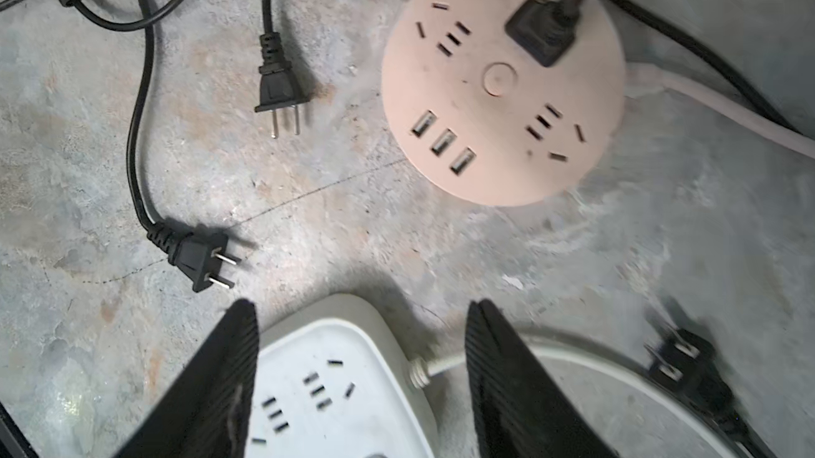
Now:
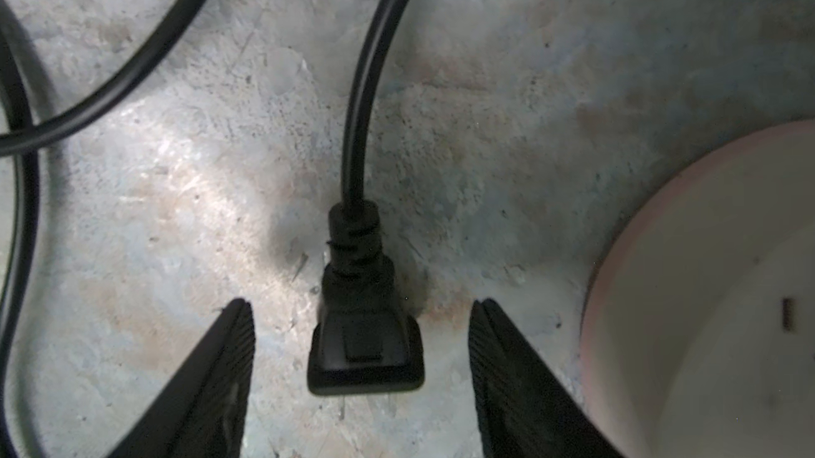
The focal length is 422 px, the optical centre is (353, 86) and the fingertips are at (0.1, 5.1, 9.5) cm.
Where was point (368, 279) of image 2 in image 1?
[275, 60]
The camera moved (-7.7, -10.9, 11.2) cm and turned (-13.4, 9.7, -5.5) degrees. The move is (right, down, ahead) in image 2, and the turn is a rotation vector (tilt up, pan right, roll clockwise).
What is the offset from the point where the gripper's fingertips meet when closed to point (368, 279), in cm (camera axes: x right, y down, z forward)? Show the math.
Same point in image 1: (275, 60)
Lens distortion: small
Corrected for the turn = (275, 60) rotated by (13.4, -9.7, 5.5) degrees = (200, -58)
Disparity in y = -58 - 279 = -337 px
Pixels from centre = -58 - 86 = -144 px
Depth = (focal length · move down - pixels from centre · move ahead) / disparity = (422 · (-10.9) - (-144) · 11.2) / (-337) = (-4599.8 - (-1612.8)) / (-337) = -2987 / (-337) = 8.9 cm
Right of the camera ≈ 0.3 cm
Down from the camera ≈ 3.8 cm
Offset = (right, down, depth) - fingertips = (0.3, 3.8, 8.9) - (0.1, 5.1, 9.5) = (0.2, -1.3, -0.6) cm
Between the fingers? maybe
